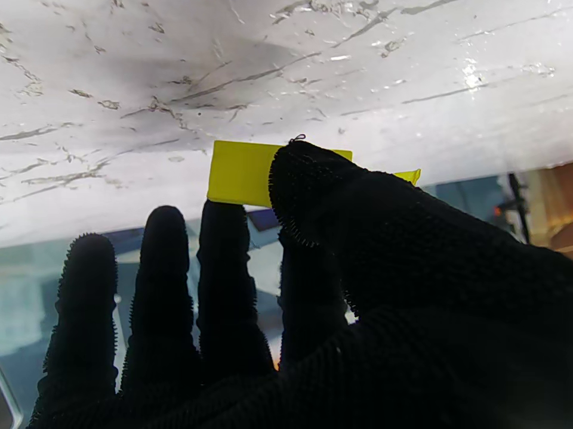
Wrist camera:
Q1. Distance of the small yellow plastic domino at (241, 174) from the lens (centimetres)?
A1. Close to 11.8 cm.

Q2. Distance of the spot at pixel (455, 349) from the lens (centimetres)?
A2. Close to 5.1 cm.

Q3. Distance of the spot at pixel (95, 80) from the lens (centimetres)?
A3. Close to 7.7 cm.

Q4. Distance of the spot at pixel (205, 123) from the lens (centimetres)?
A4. Close to 11.9 cm.

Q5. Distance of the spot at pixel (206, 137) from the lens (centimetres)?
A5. Close to 13.2 cm.

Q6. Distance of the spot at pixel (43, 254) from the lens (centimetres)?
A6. Close to 44.4 cm.

